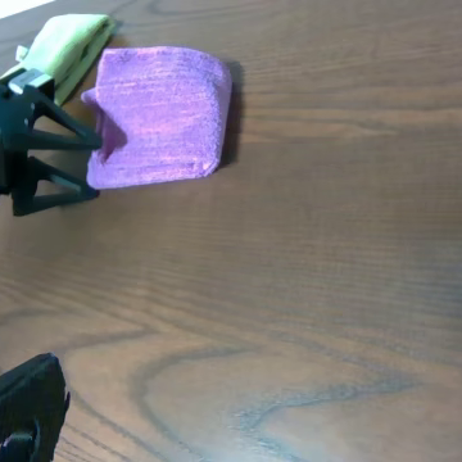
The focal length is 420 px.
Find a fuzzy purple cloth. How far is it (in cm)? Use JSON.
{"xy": [159, 95], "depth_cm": 38.4}
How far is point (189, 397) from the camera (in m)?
0.293
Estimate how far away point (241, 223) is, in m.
0.341
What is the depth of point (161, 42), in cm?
52.0
